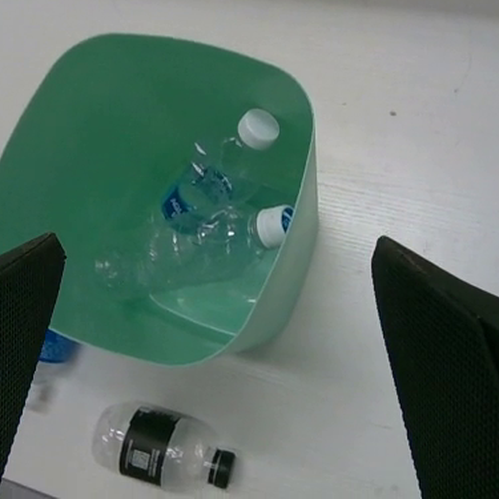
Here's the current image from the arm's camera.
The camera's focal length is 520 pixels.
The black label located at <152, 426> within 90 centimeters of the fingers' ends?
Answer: yep
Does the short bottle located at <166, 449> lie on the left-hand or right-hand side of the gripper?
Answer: left
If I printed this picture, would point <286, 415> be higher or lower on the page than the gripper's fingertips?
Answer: lower
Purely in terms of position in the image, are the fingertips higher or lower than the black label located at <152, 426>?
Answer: higher
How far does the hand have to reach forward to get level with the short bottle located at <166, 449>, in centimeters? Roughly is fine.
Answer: 3 centimeters
